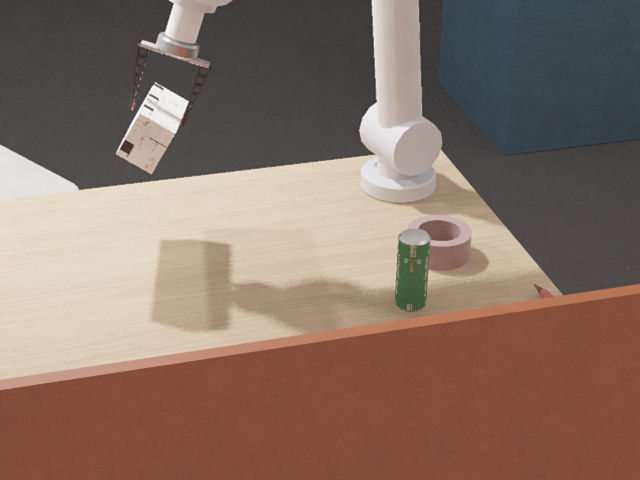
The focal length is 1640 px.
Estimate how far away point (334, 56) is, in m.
5.617
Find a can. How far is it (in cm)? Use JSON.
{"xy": [412, 269], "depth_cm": 268.4}
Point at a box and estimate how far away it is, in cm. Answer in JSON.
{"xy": [152, 128], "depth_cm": 266.1}
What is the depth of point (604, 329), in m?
2.061
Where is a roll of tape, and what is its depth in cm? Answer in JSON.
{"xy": [446, 241], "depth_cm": 284.1}
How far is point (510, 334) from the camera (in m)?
2.018
